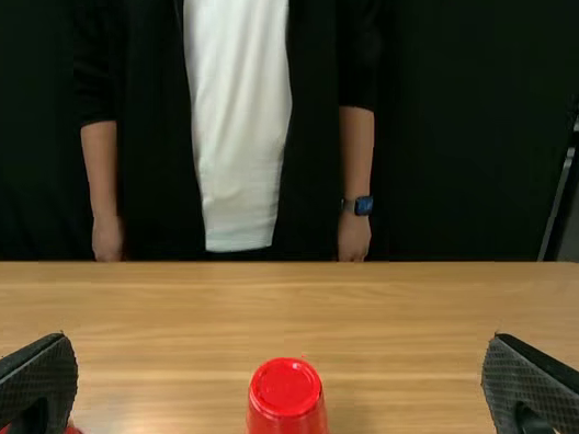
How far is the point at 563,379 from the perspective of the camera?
0.071 metres

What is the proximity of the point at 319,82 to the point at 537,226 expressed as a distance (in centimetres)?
63.8

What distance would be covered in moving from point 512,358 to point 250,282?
1.978ft

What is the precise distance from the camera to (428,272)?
685 millimetres

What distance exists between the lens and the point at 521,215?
0.938m

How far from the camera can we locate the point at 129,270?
704 millimetres

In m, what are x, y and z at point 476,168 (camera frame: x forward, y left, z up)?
(0.876, -0.382, 0.100)

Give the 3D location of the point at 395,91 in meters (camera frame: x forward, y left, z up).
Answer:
(0.794, -0.198, 0.236)

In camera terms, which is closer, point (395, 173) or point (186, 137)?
point (186, 137)

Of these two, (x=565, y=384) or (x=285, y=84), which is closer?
(x=565, y=384)

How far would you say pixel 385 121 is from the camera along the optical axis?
819 millimetres

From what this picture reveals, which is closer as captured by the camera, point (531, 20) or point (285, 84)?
point (285, 84)

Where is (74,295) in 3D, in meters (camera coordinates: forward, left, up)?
(0.651, 0.334, -0.122)

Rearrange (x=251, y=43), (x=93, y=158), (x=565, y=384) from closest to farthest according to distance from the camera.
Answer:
(x=565, y=384)
(x=251, y=43)
(x=93, y=158)

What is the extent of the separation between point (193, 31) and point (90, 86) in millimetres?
227

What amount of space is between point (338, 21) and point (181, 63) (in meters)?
0.252

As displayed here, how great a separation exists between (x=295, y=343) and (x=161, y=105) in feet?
1.334

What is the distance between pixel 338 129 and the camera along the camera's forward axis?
701 mm

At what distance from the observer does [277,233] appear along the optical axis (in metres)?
0.767

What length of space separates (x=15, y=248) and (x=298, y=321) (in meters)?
0.681

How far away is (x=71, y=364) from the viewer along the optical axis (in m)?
0.095

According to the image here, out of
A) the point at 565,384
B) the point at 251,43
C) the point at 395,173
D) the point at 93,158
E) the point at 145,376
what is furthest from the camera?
the point at 395,173

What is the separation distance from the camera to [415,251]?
0.959 meters
